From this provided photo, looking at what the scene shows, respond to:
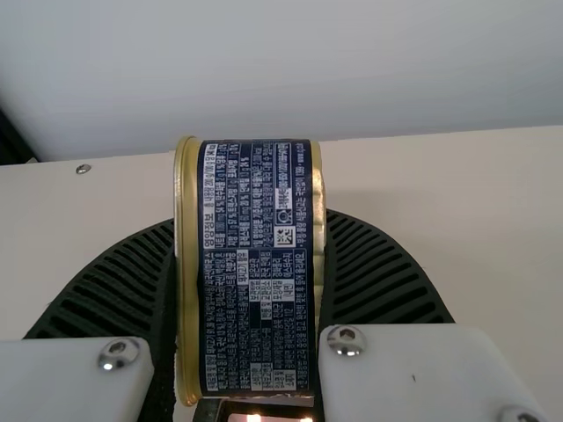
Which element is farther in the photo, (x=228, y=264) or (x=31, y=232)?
(x=31, y=232)

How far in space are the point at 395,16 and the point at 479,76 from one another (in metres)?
0.086

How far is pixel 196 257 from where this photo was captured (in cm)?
10.1

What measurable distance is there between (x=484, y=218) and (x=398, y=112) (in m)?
0.148

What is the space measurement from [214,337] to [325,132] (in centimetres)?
26.2

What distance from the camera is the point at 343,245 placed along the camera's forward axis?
106mm

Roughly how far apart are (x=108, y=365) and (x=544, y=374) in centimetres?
15.7

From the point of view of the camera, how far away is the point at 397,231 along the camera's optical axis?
194 mm

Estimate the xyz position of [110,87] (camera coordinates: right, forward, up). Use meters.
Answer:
(-0.171, 0.340, 0.118)

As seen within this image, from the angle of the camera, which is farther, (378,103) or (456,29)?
(378,103)

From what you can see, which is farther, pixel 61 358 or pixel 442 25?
pixel 442 25

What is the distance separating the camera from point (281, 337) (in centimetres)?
10.1

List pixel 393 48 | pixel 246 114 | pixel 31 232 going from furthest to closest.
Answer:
pixel 246 114 > pixel 393 48 > pixel 31 232

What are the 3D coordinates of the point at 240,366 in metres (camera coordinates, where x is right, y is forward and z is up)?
(-0.012, 0.101, -0.047)

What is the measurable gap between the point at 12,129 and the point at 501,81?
489mm

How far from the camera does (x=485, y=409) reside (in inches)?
2.13

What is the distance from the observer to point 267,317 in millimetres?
101

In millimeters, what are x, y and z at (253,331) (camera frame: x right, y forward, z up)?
(-8, 101, -37)

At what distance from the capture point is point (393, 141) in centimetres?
25.4

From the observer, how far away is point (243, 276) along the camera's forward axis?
0.102 m

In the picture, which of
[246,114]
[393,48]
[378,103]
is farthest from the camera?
[246,114]

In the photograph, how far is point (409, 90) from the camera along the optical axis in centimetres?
29.3

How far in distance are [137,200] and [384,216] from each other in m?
0.175
